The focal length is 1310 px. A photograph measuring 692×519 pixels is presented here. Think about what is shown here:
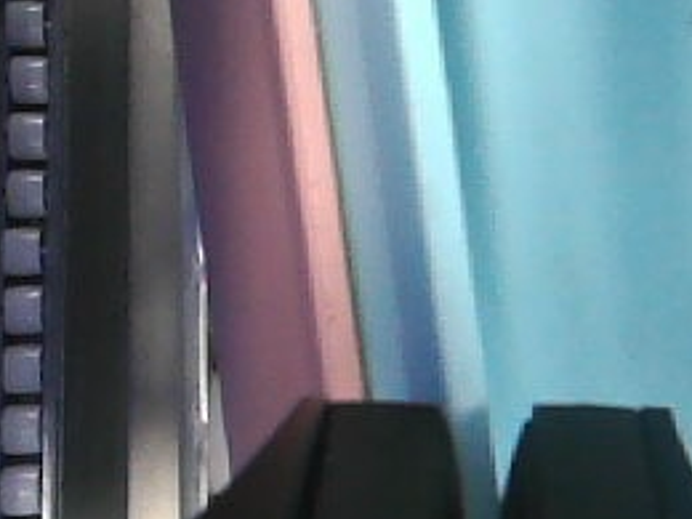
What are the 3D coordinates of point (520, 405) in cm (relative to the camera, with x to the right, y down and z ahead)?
(2.8, 2.4, 21.5)

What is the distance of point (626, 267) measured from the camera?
219 millimetres

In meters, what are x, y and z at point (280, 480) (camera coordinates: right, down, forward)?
(-0.005, 0.016, 0.098)

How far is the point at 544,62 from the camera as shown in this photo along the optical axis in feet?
0.716

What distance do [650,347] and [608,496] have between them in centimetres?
12.6

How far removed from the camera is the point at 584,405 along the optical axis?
0.109 m

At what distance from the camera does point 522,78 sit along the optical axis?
0.716 ft

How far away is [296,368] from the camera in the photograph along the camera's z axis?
132 mm

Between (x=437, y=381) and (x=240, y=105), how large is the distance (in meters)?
0.038

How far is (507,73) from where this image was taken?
218 millimetres

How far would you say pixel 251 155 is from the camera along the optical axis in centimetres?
13.7

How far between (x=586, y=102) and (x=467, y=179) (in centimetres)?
2.5

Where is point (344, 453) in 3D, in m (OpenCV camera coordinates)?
(0.000, 0.015, 0.103)

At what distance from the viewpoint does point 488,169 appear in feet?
0.716

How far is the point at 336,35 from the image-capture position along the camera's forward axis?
12.4cm

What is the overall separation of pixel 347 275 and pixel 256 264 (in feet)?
0.055

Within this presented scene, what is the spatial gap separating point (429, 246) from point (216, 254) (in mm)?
38

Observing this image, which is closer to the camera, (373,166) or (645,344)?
(373,166)

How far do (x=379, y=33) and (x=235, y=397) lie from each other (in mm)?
52
